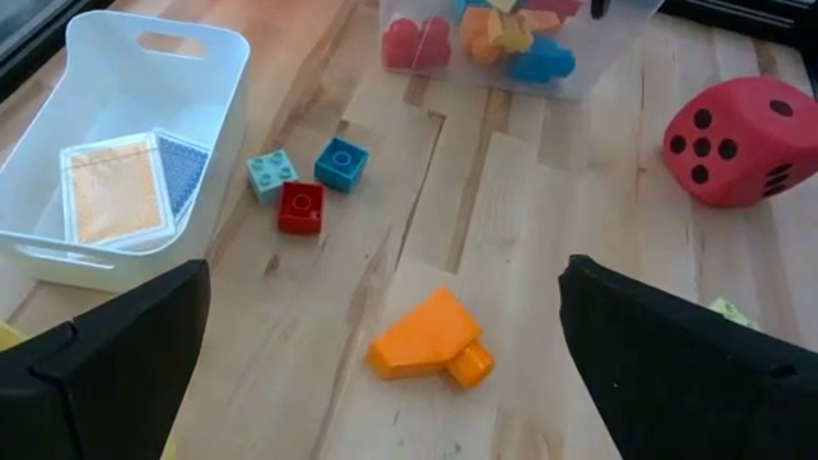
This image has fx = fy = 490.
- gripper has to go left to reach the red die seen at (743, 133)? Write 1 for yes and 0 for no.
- 0
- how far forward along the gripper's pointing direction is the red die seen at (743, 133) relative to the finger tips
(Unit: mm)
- Around 267 mm to go.
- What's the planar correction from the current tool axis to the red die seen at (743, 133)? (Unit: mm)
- It's 298 mm right and 29 mm down.
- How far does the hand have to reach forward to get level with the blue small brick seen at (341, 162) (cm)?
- 27.7 cm along the approach axis.
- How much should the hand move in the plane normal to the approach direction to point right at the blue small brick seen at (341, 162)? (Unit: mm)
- You'd move 8 mm left and 55 mm down.
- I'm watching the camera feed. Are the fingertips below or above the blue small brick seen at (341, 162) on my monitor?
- In the picture, the fingertips are below the blue small brick seen at (341, 162).
